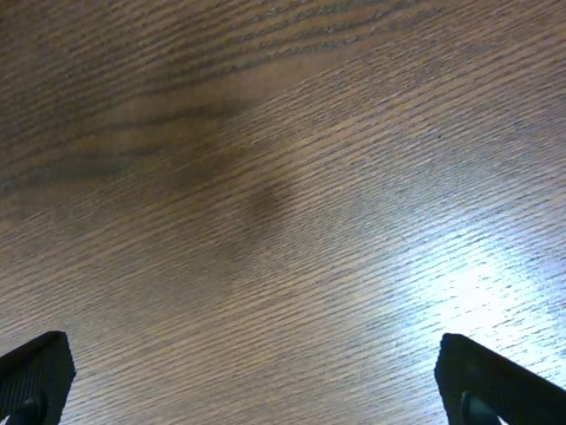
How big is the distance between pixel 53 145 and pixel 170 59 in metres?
0.057

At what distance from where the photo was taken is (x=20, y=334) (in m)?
0.155

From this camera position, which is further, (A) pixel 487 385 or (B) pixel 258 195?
(B) pixel 258 195

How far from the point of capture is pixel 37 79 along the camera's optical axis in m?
0.136

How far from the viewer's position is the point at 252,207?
0.150m

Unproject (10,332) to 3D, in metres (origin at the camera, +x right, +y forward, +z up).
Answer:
(-0.118, 0.155, -0.052)

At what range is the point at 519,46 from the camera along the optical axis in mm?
143

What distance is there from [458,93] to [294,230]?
3.10 inches

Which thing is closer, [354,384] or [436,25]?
[436,25]

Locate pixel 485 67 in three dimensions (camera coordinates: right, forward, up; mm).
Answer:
(73, 144, 52)

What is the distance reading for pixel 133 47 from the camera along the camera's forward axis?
13.6 centimetres

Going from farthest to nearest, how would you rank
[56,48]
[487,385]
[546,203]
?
1. [546,203]
2. [56,48]
3. [487,385]

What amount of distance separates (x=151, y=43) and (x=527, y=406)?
0.147 meters

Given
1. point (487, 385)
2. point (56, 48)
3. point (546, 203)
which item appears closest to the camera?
point (487, 385)

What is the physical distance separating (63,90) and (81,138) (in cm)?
1.9

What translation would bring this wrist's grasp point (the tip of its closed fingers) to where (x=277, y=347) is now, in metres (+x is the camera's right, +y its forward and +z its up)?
(0.006, 0.067, -0.022)

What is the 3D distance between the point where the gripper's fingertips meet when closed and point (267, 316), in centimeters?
6.5

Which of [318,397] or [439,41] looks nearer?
[439,41]

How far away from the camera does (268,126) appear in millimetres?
144

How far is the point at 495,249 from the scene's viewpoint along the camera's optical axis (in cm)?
15.8

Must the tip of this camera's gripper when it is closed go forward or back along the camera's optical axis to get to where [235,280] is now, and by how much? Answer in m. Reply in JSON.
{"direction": "forward", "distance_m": 0.060}

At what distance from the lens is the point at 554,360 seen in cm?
16.8

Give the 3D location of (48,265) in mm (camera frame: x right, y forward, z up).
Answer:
(-97, 150, -22)

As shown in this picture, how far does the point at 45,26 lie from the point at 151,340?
13.0cm

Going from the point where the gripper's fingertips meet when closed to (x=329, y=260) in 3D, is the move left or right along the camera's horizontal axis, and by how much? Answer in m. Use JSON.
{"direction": "right", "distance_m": 0.027}

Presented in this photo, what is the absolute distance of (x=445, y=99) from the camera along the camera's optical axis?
146 millimetres

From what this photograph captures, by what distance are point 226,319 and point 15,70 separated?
127 mm
